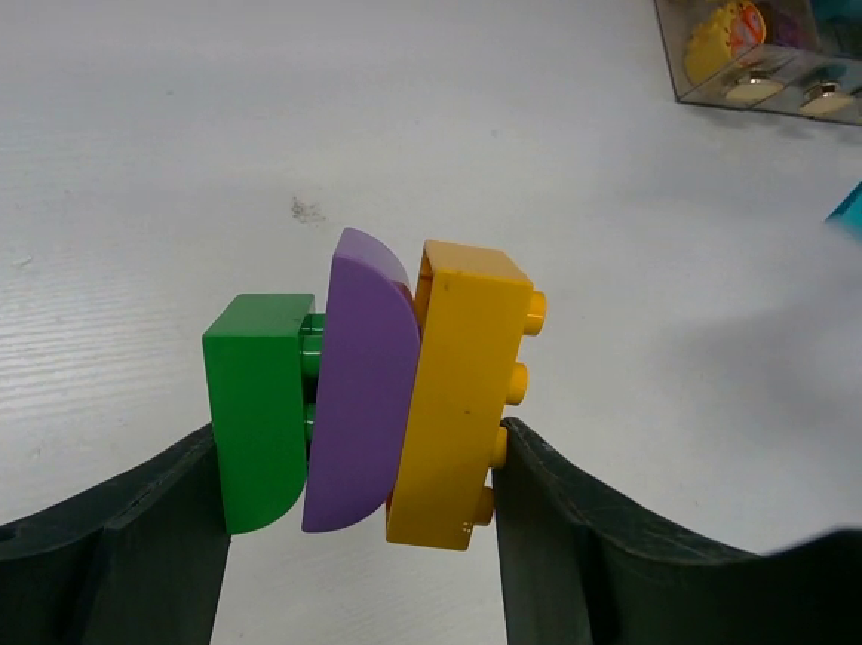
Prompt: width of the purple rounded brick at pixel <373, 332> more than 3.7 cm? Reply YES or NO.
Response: NO.

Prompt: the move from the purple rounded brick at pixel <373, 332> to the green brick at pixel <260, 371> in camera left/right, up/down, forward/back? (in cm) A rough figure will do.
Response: 2 left / 1 down / 0 forward

